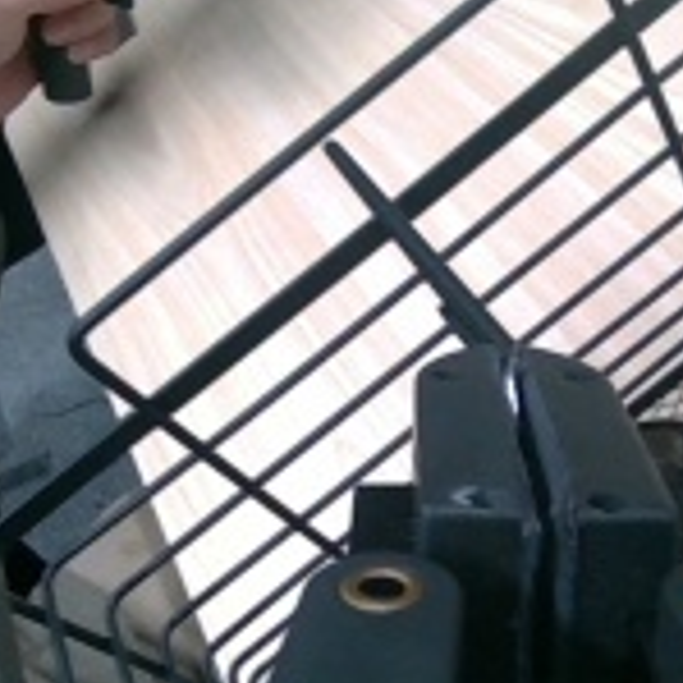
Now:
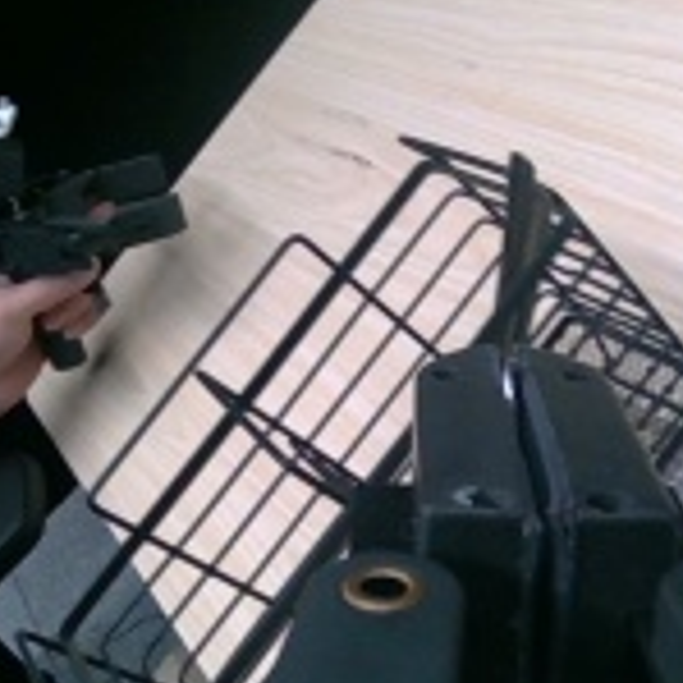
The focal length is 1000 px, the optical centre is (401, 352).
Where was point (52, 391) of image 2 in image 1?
[38, 127]
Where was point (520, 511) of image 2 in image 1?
on the gripper
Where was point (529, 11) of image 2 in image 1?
out of view
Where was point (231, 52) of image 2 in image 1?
out of view
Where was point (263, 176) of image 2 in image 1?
out of view
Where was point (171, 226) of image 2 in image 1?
out of view
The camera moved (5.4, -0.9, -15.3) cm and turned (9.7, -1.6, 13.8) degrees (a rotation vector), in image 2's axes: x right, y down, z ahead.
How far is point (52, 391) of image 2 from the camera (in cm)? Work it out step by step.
Same point in image 1: (38, 127)
Lens distortion: small
Corrected for the turn = (38, 127) rotated by (-9.7, 1.6, -13.8) degrees = (53, 386)
Disparity in y = 386 − 391 = -5 px, too small to triangulate
Depth ≈ 71.4 cm
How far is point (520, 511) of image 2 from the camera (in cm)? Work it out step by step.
Same point in image 1: it moves with the camera, so can't triangulate
Depth ≈ 8.0 cm
